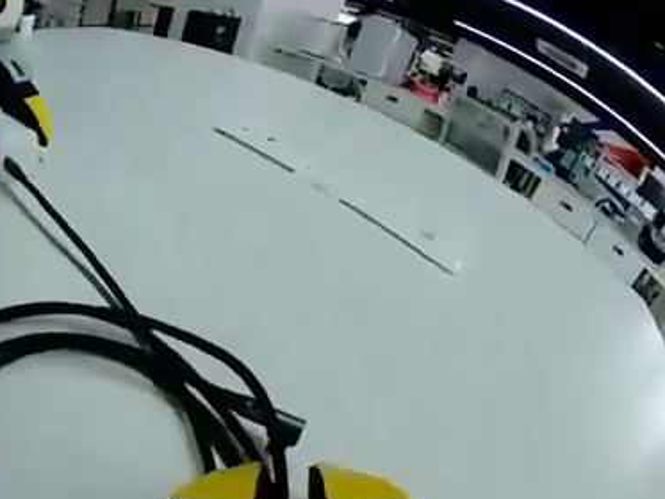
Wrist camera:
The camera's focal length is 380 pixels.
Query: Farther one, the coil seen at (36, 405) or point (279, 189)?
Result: Point (279, 189)
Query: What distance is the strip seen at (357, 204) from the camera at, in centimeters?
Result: ~35.1 cm
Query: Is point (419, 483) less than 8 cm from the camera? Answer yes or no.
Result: No
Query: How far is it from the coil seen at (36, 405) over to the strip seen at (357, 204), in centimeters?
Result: ~30.2 cm
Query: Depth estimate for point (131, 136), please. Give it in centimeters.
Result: ~31.8 cm
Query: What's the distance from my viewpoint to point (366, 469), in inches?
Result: ~5.3 in
